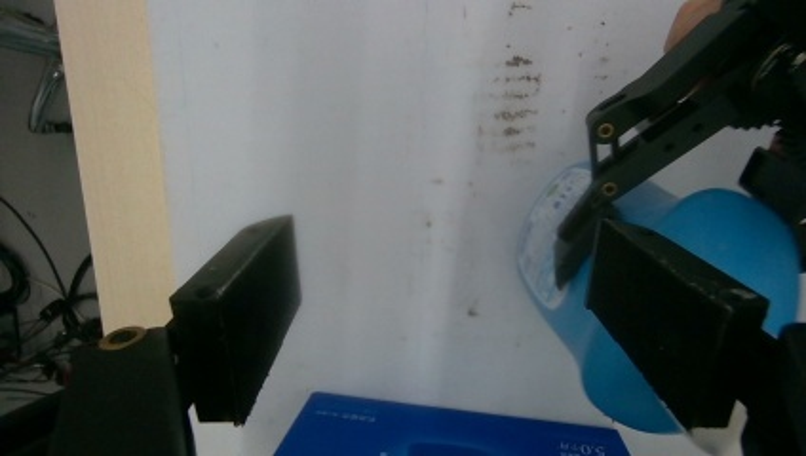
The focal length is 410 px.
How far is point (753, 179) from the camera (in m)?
0.142
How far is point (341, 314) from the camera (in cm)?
32.6
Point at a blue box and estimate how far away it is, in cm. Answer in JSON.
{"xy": [350, 426], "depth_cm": 30.4}
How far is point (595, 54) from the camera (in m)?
0.263
